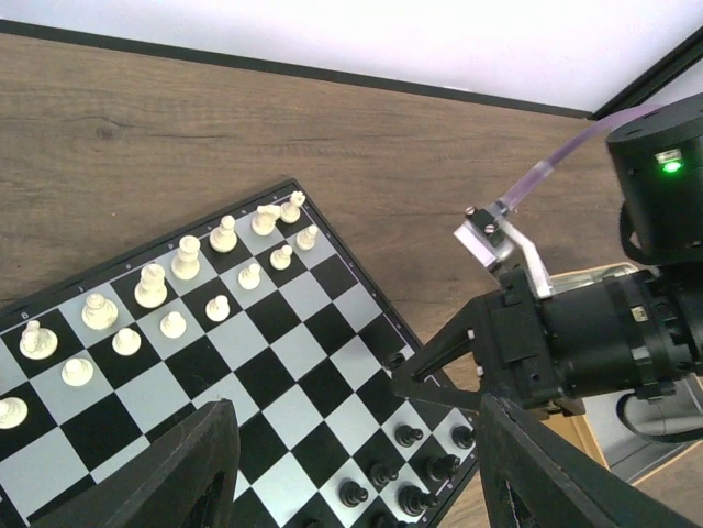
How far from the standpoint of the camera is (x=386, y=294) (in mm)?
389

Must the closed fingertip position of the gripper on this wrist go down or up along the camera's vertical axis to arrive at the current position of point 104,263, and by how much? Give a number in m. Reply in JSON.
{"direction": "up", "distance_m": 0.038}

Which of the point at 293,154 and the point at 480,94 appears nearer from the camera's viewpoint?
the point at 293,154

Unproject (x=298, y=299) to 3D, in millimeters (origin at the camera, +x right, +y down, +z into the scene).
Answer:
(-45, 25, 333)

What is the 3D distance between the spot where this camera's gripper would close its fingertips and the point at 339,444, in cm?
22.3

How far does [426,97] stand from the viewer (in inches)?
21.16

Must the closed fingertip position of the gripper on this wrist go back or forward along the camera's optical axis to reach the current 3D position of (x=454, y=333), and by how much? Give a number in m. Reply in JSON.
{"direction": "forward", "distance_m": 0.155}

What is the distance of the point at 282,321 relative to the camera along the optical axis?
32.0 cm

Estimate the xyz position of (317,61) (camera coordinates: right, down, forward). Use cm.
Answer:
(-4.4, -23.9, 49.7)

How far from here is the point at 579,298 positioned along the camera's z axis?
8.53 inches

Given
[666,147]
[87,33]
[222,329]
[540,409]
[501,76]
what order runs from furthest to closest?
[501,76], [87,33], [222,329], [540,409], [666,147]

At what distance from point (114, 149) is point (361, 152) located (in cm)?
22.9

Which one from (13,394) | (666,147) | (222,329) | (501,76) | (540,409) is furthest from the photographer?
(501,76)

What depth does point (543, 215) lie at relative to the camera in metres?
0.54

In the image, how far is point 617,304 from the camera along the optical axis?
20.5cm

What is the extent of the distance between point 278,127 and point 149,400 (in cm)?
27.4

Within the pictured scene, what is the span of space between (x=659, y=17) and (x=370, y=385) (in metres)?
0.64

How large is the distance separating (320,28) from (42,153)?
0.29 m

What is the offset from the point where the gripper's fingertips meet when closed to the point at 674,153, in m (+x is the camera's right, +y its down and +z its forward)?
(0.125, -0.080, 0.073)

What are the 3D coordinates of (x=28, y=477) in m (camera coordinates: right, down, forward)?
(-0.174, 0.111, 0.226)

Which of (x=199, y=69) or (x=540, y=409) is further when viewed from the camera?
(x=199, y=69)

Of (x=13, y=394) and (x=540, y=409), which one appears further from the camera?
(x=13, y=394)

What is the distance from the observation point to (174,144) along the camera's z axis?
364 mm

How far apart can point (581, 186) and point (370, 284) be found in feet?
1.32

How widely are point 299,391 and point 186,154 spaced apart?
0.720 ft

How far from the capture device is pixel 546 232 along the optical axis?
1.713ft

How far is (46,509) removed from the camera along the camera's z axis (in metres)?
0.22
